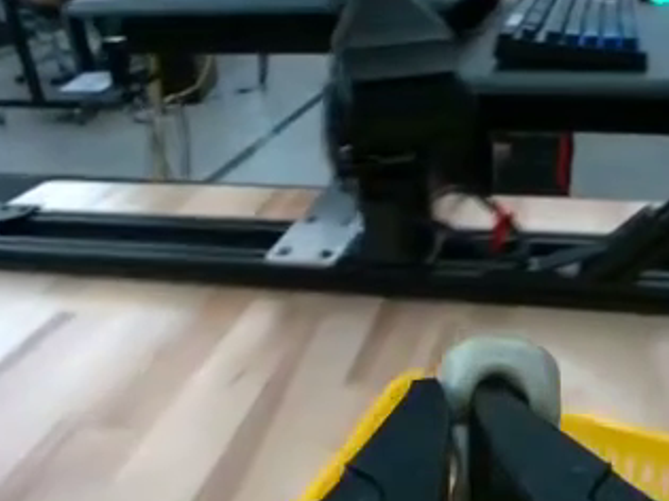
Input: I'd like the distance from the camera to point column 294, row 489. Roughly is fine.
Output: 0.31 meters
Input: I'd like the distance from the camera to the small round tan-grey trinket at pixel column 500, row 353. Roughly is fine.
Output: 0.10 meters
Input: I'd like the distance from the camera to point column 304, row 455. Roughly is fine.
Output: 0.33 meters
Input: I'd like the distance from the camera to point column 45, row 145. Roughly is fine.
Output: 3.85 meters
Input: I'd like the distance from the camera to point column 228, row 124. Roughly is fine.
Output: 3.89 meters
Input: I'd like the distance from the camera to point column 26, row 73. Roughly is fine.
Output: 4.31 meters
